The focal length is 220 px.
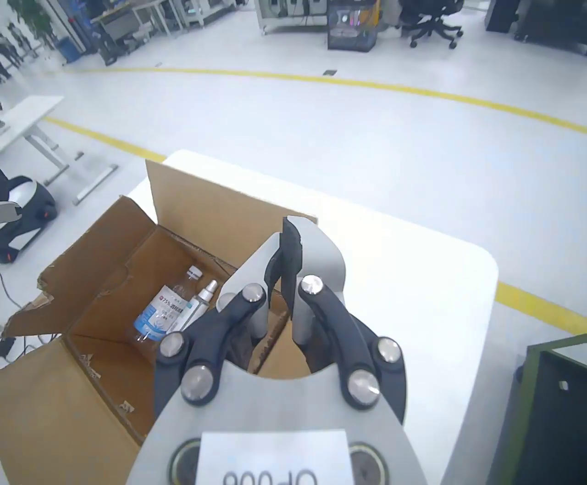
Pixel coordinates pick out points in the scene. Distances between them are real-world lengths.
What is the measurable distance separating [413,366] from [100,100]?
412.9cm

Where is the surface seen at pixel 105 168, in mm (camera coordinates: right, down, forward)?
(-1619, -574, 1898)

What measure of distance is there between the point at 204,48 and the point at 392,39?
2.56 m

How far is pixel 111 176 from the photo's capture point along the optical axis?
1.84 meters

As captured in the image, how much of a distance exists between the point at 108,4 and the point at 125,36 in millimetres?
516

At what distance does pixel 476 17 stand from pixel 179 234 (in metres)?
4.23

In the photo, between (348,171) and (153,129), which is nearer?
(348,171)

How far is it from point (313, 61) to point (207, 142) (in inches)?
59.80

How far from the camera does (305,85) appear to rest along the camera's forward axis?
6.818 feet

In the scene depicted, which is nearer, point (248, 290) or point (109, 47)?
point (248, 290)

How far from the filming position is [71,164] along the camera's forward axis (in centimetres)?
184.6

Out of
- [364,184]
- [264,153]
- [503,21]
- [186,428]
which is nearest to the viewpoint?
[186,428]

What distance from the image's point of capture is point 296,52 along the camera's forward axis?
250.6 cm

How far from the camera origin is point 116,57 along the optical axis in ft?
11.51

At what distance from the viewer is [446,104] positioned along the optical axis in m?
1.61

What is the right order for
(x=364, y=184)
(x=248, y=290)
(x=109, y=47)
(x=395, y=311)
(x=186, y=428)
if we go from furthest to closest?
(x=109, y=47) > (x=364, y=184) > (x=395, y=311) > (x=248, y=290) > (x=186, y=428)

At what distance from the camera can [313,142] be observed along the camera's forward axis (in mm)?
1631

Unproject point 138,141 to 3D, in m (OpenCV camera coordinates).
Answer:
(-1.421, -0.876, 2.047)

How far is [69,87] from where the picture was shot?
334.0 centimetres

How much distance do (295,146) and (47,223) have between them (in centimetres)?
206.0

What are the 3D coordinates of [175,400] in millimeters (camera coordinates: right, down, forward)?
(-28, 42, 54)

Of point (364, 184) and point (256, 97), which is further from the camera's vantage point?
point (256, 97)

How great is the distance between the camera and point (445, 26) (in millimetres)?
1994
